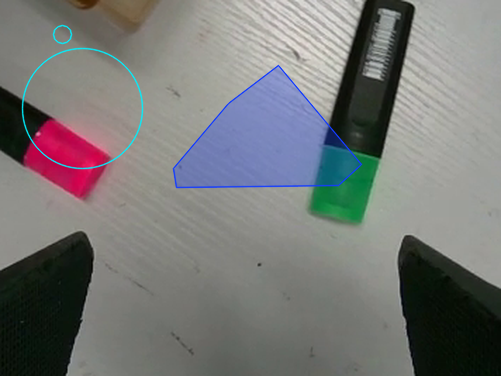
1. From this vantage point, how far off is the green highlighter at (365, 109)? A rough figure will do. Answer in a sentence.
The green highlighter at (365, 109) sits about 10 inches away.
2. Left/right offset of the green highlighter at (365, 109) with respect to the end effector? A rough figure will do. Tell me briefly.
Should be 2 inches to the right.
